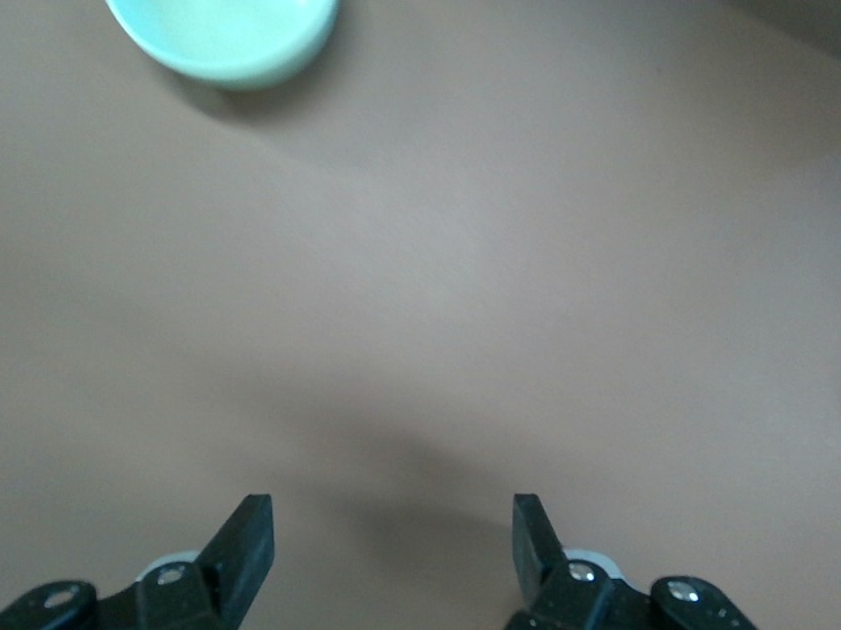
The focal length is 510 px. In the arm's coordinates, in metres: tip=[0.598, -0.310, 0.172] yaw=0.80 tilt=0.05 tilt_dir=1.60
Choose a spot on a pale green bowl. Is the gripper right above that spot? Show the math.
Pale green bowl: pixel (231, 45)
Spot straight below the gripper: (400, 399)
Error right in the picture ≈ -0.104 m
Error up in the picture ≈ 0.235 m
Picture right, in the arm's axes = (cos(yaw), sin(yaw)) = (cos(0.80), sin(0.80)) = (0.697, 0.717)
Picture up, in the arm's axes = (-sin(yaw), cos(yaw)) = (-0.717, 0.697)
Move = error right * picture right + error up * picture up = -0.104 * (0.697, 0.717) + 0.235 * (-0.717, 0.697) = (-0.241, 0.089) m
New position = tip + move = (0.598, -0.310) + (-0.241, 0.089) = (0.357, -0.221) m
Distance to move = sqrt((-0.241)^2 + 0.089^2) = 0.257 m
Lined up (within 0.02 m)? 0.257 >= 0.02, so no
